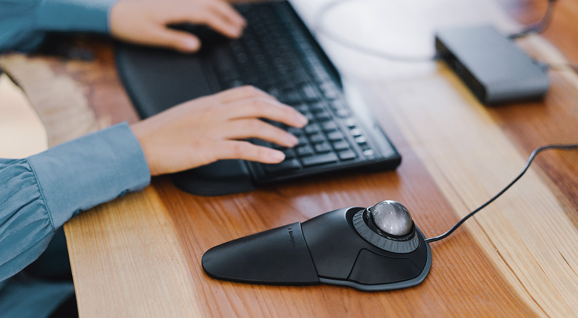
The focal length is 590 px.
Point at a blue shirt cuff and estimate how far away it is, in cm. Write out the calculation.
Location: (90, 170)
Edges: (41, 192), (142, 150)
Span in pixels = sqrt((142 - 41)^2 + (192 - 150)^2) = 109 px
Physical span: about 10.5 cm
Distance = focal length * physical span / span in pixels = 590 * 10.5 / 109 = 56.8 cm
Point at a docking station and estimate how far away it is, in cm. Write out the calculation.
Location: (492, 64)
Edges: (436, 34), (545, 93)
Span in pixels = sqrt((545 - 436)^2 + (93 - 34)^2) = 124 px
Physical span: about 14.9 cm
Distance = focal length * physical span / span in pixels = 590 * 14.9 / 124 = 70.9 cm
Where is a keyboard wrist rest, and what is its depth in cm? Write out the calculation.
Location: (215, 179)
Edges: (173, 181), (250, 176)
Span in pixels = sqrt((250 - 173)^2 + (181 - 176)^2) = 77 px
Physical span: about 7.8 cm
Distance = focal length * physical span / span in pixels = 590 * 7.8 / 77 = 59.8 cm
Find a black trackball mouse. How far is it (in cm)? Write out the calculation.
Location: (330, 252)
Edges: (202, 261), (429, 245)
Span in pixels = sqrt((429 - 202)^2 + (261 - 245)^2) = 228 px
Physical span: about 19.4 cm
Distance = focal length * physical span / span in pixels = 590 * 19.4 / 228 = 50.2 cm
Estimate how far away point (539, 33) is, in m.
0.804
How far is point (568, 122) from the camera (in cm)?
66.9
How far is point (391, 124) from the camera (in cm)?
67.3
